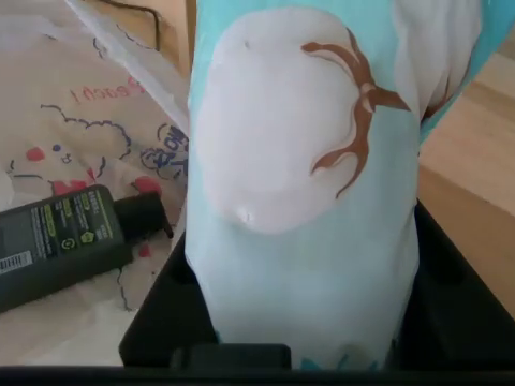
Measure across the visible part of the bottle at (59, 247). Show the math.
Real size: about 6.7 cm
Edges: (44, 199), (71, 286)
Size in pixels = sqrt((71 - 44)^2 + (286 - 199)^2) = 91 px
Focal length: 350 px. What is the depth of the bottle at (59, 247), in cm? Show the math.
Distance = focal length * real size / size in pixels = 350 * 6.7 / 91 = 25.8 cm
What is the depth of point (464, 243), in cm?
34.3
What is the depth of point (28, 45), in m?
0.26
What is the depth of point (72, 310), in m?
0.25
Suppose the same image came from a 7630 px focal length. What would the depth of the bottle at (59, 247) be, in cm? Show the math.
Distance = focal length * real size / size in pixels = 7630 * 6.7 / 91 = 561.8 cm
